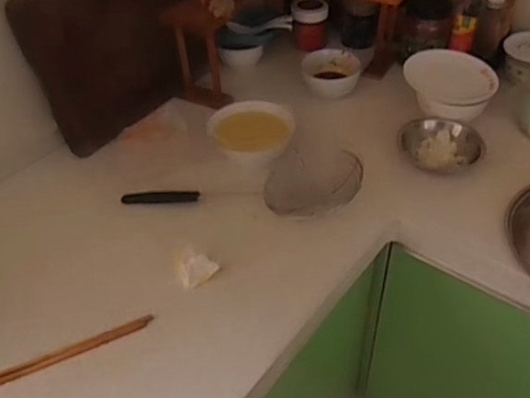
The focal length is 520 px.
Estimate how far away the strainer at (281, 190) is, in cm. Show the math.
Edge pixels: (122, 196), (357, 194)
Real size: about 38.5 cm
Size in pixels = sqrt((357 - 122)^2 + (196 - 194)^2) = 235 px
Distance from the camera = focal length * real size / size in pixels = 520 * 38.5 / 235 = 85.2 cm
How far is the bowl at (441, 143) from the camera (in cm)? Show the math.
Edge pixels: (399, 146), (485, 146)
Real size: about 14.9 cm
Size in pixels = 485 - 399 = 86 px
Distance from the camera = focal length * real size / size in pixels = 520 * 14.9 / 86 = 90.1 cm
